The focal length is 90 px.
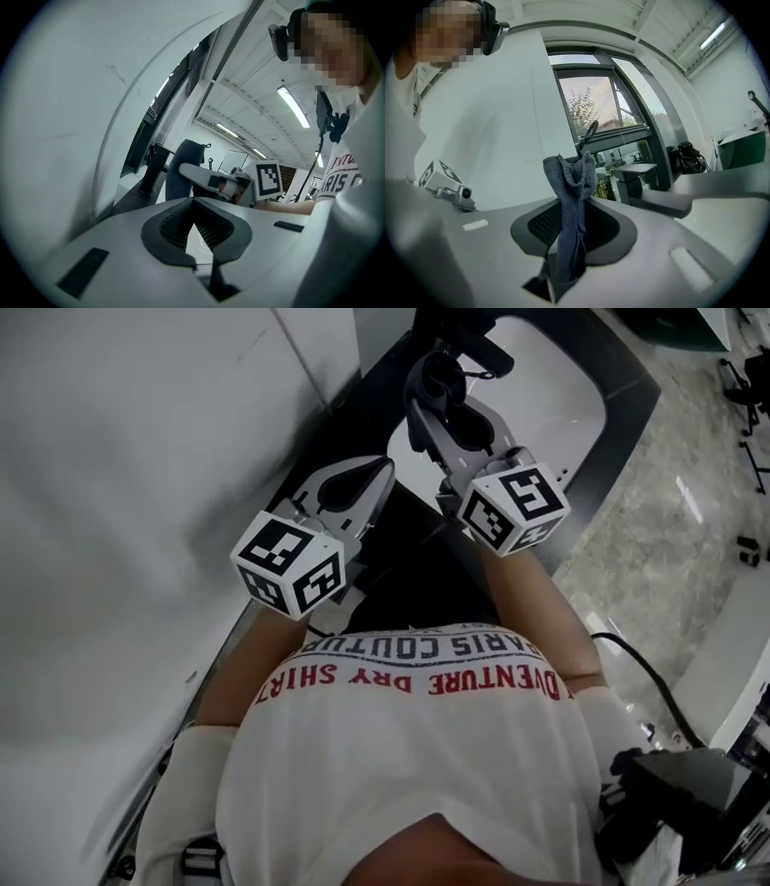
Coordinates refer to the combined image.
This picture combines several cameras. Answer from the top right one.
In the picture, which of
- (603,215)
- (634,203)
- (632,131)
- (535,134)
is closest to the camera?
(603,215)

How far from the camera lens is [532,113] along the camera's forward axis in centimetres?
27.6

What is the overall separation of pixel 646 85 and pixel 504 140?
5.965 ft

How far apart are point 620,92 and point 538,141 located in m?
1.037

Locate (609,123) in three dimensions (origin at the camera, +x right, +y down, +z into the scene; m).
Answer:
(0.277, -0.245, 0.714)

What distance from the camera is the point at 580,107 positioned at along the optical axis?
0.697 meters

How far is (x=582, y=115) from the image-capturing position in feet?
2.246

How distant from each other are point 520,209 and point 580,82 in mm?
1035

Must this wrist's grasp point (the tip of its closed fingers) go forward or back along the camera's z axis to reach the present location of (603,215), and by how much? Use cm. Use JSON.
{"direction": "back", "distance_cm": 3.9}

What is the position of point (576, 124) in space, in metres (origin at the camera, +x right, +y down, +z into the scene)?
(0.000, -0.202, 0.652)

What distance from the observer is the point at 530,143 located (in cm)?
25.4

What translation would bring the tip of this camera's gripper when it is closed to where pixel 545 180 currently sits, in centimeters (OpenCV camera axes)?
(-7.8, 2.6, 13.1)

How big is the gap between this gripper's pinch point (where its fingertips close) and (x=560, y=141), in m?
0.184

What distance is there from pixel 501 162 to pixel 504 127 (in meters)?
0.119

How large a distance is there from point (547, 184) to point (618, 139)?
569 millimetres

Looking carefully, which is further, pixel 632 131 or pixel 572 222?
pixel 632 131

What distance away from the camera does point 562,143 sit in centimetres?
26.4

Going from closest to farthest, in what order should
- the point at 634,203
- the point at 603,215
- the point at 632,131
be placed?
the point at 603,215
the point at 634,203
the point at 632,131

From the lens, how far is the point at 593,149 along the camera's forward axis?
57.2cm

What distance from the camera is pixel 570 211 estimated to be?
85 millimetres

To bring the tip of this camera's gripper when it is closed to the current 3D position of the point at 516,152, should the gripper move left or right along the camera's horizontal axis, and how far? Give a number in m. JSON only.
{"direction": "left", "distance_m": 0.168}

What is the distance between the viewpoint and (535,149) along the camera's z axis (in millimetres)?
252

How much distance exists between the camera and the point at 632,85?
71.3 centimetres

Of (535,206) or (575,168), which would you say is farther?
(575,168)

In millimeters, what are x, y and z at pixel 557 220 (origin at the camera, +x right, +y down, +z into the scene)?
(-19, 73, 83)

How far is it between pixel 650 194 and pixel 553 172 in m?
0.180

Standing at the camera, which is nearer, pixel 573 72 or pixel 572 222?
pixel 572 222
